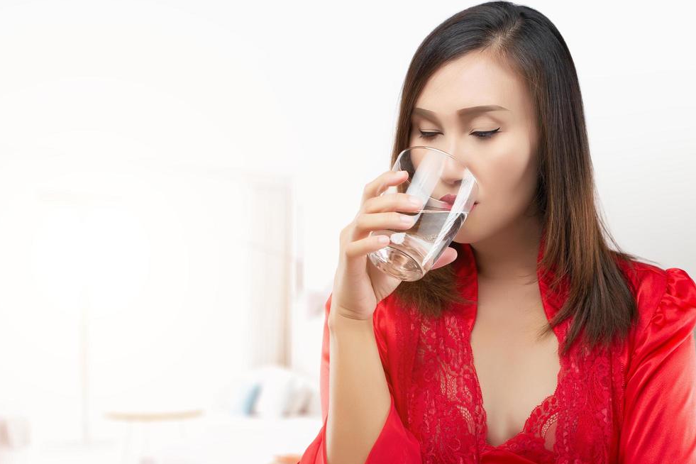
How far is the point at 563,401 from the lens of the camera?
864mm

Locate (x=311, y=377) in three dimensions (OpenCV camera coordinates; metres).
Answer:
(-0.29, 1.16, 5.86)

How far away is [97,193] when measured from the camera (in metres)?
6.07

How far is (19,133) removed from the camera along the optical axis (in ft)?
16.9

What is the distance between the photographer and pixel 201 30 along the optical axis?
9.73 ft

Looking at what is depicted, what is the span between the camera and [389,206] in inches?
28.6

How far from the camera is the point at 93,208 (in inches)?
236

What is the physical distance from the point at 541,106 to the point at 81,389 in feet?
18.7

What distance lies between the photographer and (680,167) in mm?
1366

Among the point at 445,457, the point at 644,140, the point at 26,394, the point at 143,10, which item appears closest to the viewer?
the point at 445,457

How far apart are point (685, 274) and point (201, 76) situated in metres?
3.11

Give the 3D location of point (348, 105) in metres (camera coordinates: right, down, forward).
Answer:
(0.00, -0.42, 2.49)

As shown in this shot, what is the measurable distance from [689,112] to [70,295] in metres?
5.46

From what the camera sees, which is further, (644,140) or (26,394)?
(26,394)

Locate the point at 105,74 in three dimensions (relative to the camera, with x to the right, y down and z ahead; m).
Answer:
(-1.23, -0.80, 3.81)

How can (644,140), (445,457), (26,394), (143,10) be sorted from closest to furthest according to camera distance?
(445,457)
(644,140)
(143,10)
(26,394)

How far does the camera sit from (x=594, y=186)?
0.94 m

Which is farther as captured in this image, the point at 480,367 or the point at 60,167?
the point at 60,167

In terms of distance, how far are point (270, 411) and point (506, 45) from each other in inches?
167

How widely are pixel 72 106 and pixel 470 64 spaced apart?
4.13 m

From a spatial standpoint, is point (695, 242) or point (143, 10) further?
point (143, 10)

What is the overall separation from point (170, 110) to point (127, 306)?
2.28m

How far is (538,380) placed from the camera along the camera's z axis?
3.00ft
